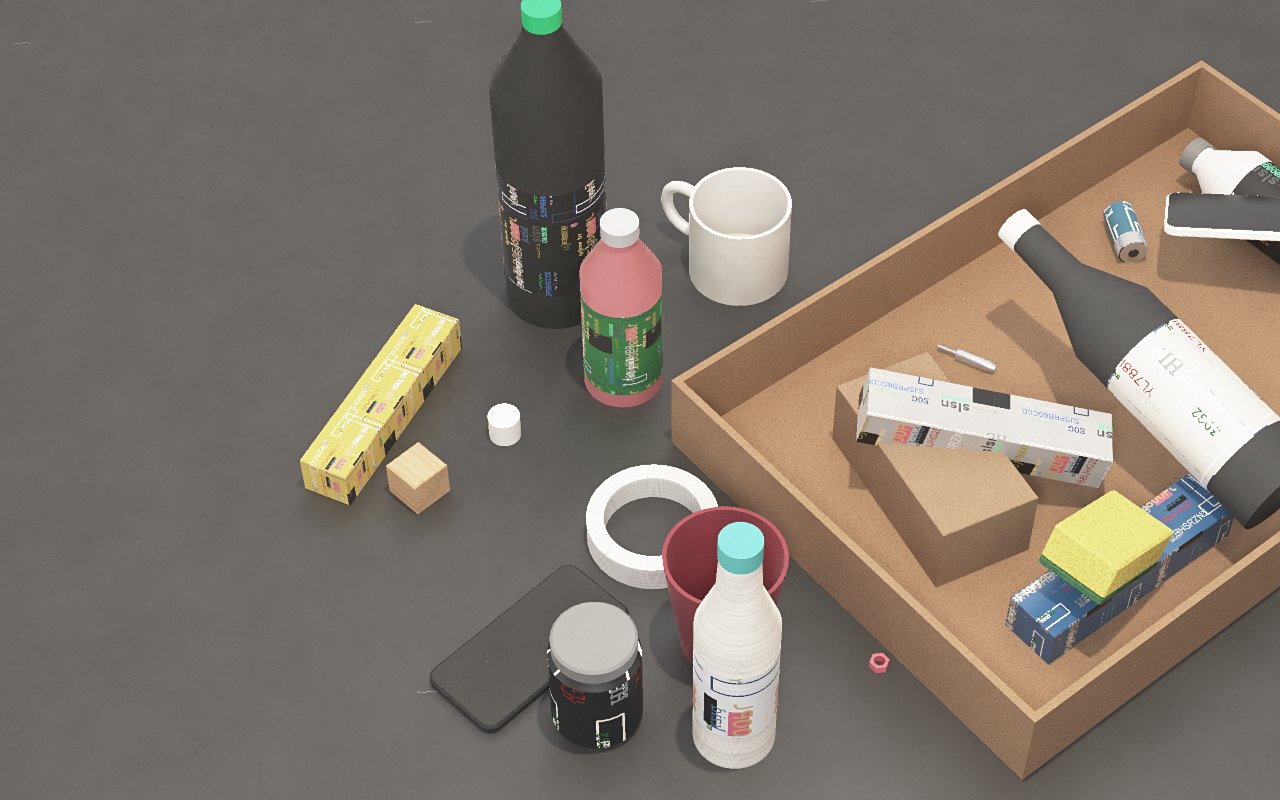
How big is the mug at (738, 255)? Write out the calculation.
Real size ≈ 11.7 cm
Opposite edges: (719, 170), (750, 304)
Size in pixels = √((750 - 719)² + (304 - 170)²) = 138 px
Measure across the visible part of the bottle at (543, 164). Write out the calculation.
Real size ≈ 8.6 cm
Opposite edges: (495, 166), (604, 162)
Size in pixels = √((604 - 495)² + (166 - 162)²) = 109 px
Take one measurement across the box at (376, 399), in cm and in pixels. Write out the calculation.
Real size ≈ 5.2 cm
Opposite edges: (355, 385), (408, 422)
Size in pixels = √((408 - 355)² + (422 - 385)²) = 65 px
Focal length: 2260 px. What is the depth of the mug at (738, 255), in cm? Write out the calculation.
Distance = focal length × real size / size in pixels = 2260 × 11.7 / 138 = 191.6 cm
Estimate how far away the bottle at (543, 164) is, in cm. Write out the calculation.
Distance = focal length × real size / size in pixels = 2260 × 8.6 / 109 = 178.3 cm
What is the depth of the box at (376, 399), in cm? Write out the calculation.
Distance = focal length × real size / size in pixels = 2260 × 5.2 / 65 = 180.8 cm
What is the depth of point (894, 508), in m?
1.737
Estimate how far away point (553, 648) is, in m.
1.568
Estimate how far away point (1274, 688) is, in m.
1.656
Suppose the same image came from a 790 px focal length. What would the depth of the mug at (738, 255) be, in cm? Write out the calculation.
Distance = focal length × real size / size in pixels = 790 × 11.7 / 138 = 67.0 cm
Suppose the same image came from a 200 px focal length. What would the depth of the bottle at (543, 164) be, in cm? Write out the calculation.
Distance = focal length × real size / size in pixels = 200 × 8.6 / 109 = 15.8 cm
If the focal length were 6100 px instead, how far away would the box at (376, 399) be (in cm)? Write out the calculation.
Distance = focal length × real size / size in pixels = 6100 × 5.2 / 65 = 488.0 cm
